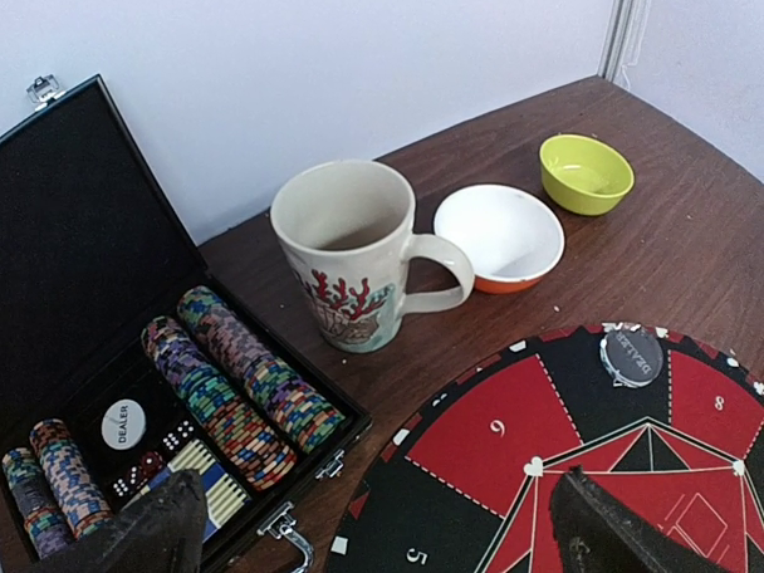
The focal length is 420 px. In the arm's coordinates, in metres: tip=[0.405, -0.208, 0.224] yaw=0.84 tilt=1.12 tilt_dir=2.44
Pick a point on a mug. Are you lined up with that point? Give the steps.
Mug: at (343, 215)
Where the gripper would land, going straight down: (397, 549)
Error right in the image ≈ -0.035 m
Error up in the image ≈ 0.223 m
Image right, in the arm's axes = (cos(yaw), sin(yaw)) = (cos(0.84), sin(0.84)) = (0.667, 0.745)
Image up, in the arm's axes = (-sin(yaw), cos(yaw)) = (-0.745, 0.667)
Move = error right × image right + error up × image up = -0.035 × (0.667, 0.745) + 0.223 × (-0.745, 0.667) = (-0.189, 0.123) m
New position = tip + move = (0.405, -0.208) + (-0.189, 0.123) = (0.216, -0.085) m
Distance to move = √((-0.189)² + 0.123²) = 0.225 m
Lined up (within 0.02 m)? 0.225 ≥ 0.02, so no
